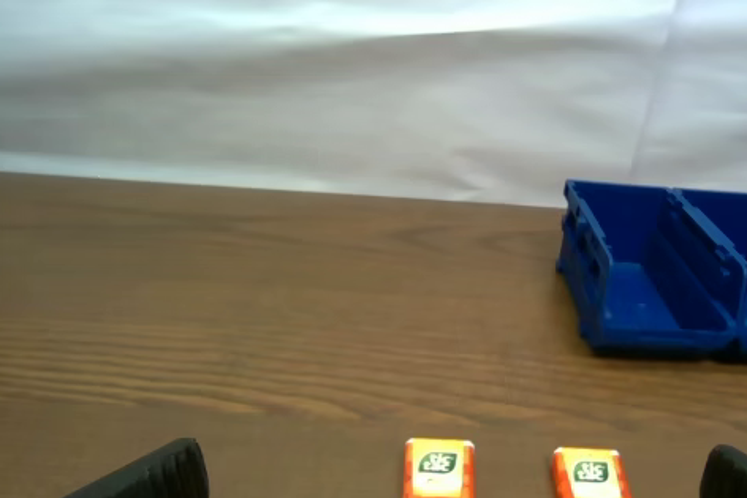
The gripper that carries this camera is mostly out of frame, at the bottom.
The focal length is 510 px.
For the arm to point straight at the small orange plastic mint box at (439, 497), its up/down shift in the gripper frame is 5 in down.
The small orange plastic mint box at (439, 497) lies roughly 7 in from the fingertips.
